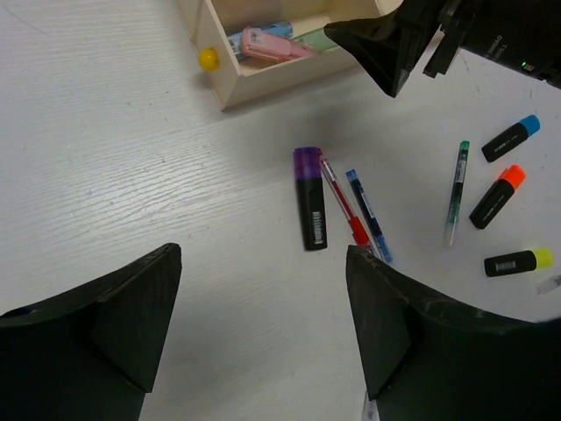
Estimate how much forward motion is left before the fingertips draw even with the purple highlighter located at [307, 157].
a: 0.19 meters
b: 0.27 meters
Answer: a
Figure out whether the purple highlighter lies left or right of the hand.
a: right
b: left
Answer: a
